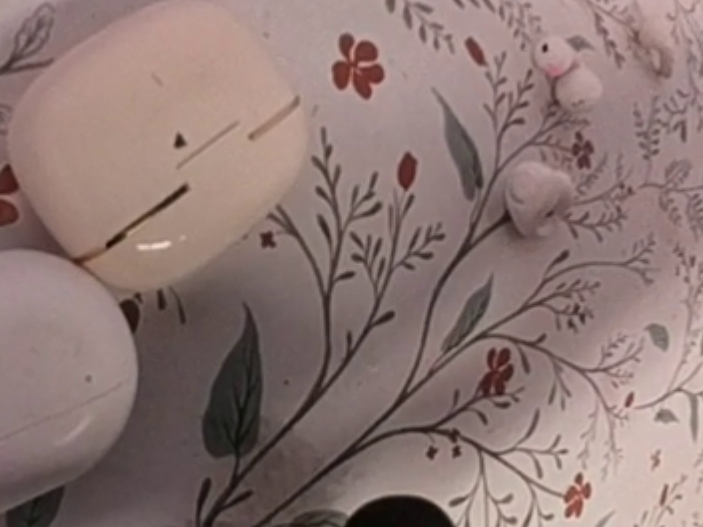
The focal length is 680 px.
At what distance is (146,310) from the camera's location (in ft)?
0.417

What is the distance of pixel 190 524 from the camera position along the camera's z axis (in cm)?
13.2

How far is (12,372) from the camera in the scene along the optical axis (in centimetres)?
8.8

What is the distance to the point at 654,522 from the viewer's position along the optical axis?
279mm

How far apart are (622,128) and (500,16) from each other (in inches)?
3.16

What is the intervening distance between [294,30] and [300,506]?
0.361ft

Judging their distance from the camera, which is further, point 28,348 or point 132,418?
point 132,418

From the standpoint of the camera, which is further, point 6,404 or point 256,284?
point 256,284

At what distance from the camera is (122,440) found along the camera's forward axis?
12.3 cm

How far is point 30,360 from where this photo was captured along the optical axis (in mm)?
90

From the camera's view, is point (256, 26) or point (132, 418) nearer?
point (132, 418)

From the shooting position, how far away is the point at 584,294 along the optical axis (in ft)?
0.752

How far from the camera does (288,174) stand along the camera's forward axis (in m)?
0.125

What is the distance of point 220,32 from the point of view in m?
0.114

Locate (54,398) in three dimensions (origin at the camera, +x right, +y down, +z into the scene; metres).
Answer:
(-0.043, 0.020, 0.092)

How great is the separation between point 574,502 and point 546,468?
0.090ft

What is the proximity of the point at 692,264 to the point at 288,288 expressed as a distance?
230mm

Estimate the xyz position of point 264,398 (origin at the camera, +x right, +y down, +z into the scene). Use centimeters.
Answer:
(-1.9, 2.9, 14.5)

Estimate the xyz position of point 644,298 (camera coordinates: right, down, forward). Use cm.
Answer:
(12.0, 1.2, 26.2)

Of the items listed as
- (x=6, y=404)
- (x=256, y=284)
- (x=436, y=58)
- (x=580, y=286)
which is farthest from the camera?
(x=580, y=286)

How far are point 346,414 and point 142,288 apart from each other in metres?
0.066

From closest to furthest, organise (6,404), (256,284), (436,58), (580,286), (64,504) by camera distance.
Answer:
(6,404)
(64,504)
(256,284)
(436,58)
(580,286)

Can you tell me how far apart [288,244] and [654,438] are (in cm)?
20.8
